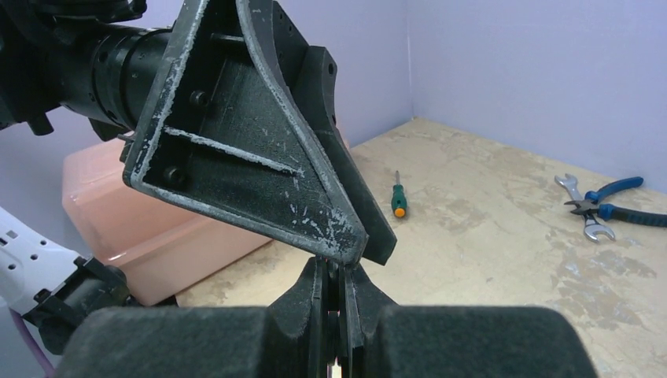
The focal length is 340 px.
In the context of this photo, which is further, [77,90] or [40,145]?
[40,145]

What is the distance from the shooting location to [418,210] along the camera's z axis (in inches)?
23.80

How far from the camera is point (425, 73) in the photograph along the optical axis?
863 millimetres

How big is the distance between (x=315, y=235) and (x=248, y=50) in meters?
0.072

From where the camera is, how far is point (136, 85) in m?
0.156

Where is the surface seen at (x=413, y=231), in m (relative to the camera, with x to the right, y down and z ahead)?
(0.121, 0.062, 0.563)

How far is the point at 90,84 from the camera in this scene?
0.169 metres

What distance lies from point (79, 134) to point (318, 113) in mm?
580

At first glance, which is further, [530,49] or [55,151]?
[530,49]

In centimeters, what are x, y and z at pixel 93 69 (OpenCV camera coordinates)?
(-12.2, -6.1, 16.6)

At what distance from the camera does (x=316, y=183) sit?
11.3 cm

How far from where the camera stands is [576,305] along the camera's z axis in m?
0.404

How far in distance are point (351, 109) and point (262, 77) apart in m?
0.747

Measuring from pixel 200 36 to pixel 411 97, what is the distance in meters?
0.880

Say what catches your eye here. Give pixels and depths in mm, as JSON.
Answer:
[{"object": "green screwdriver", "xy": [399, 197], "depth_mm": 612}]

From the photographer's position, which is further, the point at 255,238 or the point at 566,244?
the point at 255,238

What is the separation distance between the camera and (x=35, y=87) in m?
0.186

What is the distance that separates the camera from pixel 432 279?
1.560 feet
